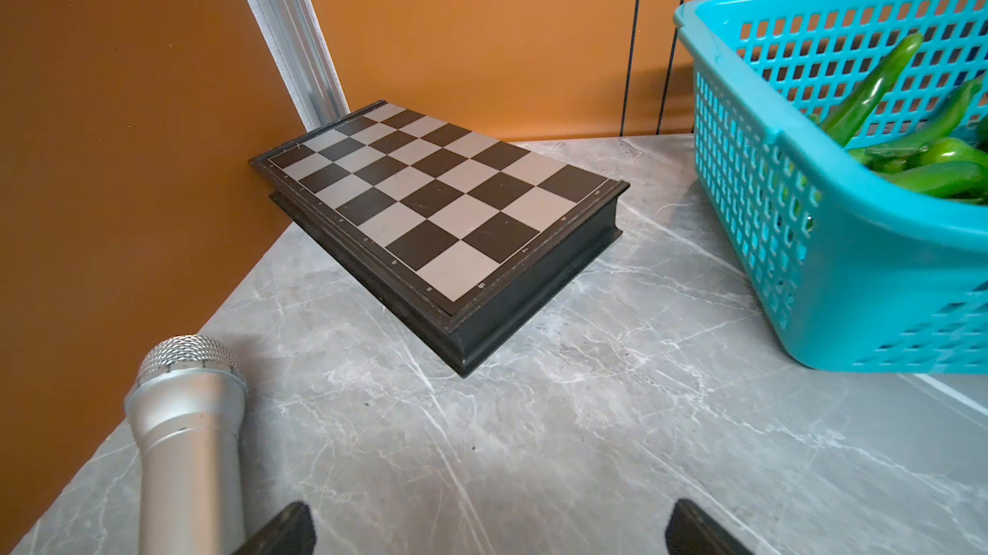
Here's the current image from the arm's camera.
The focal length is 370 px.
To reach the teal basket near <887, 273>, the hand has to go right.
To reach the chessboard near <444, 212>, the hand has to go left.
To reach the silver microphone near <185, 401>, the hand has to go left.
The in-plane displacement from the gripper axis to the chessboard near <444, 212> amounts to 3.3 cm to the left and 3.3 cm up.
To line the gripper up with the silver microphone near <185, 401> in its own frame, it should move 13.9 cm to the left and 2.0 cm down.
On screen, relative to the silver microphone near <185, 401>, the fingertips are lower.
